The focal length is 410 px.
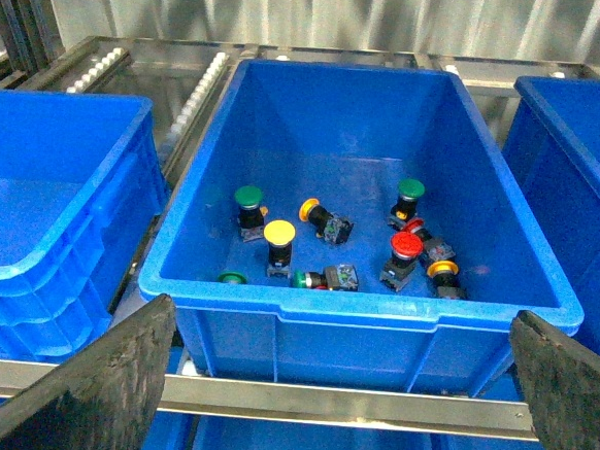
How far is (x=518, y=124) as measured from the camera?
645 mm

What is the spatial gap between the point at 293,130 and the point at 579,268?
49.3 centimetres

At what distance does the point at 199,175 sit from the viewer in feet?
1.445

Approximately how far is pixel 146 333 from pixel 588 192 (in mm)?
529

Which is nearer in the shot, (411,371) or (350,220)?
(411,371)

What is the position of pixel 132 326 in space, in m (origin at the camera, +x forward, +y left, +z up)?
(0.084, 0.034, -0.021)

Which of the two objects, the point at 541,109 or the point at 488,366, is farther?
the point at 541,109

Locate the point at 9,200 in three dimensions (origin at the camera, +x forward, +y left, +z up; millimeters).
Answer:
(654, 463, 39)

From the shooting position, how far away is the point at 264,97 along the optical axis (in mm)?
720

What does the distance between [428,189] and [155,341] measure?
26.21 inches

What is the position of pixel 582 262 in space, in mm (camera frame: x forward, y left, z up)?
(462, -323, -42)

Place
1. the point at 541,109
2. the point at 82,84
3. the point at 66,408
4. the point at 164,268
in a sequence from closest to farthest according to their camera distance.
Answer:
the point at 66,408 < the point at 164,268 < the point at 541,109 < the point at 82,84

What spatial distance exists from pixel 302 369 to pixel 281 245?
15.9 centimetres

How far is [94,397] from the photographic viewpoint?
0.069 meters

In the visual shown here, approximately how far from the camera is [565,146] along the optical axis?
0.503 meters

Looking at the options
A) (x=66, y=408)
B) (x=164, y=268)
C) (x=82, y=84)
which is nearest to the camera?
(x=66, y=408)

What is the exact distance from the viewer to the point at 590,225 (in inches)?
18.02

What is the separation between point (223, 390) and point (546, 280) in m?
0.316

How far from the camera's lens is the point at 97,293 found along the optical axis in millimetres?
441

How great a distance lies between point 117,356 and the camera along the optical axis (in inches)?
2.99

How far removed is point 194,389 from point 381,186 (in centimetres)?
45.4

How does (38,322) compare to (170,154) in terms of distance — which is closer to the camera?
(38,322)

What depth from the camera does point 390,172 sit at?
2.447ft
